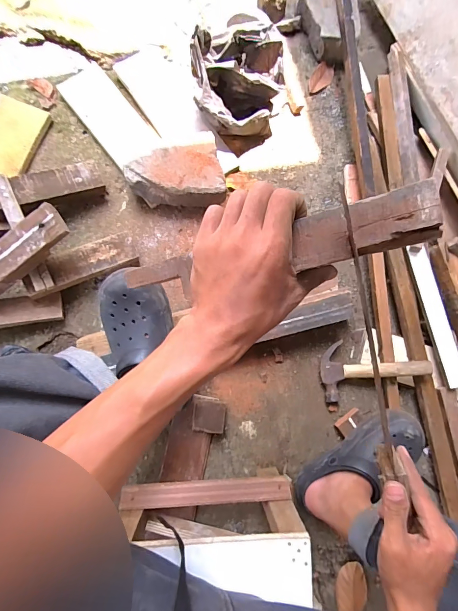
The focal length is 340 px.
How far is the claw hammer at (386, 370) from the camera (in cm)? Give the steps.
Edges: (325, 396), (432, 363)
Physical size parallel to the image plane ~ 23.0 cm
Size in the image = sqrt((432 - 325)**2 + (396 - 363)**2) = 112 px
Distance from the camera = focal length * physical size / size in the image = 340 * 23.0 / 112 = 69.8 cm
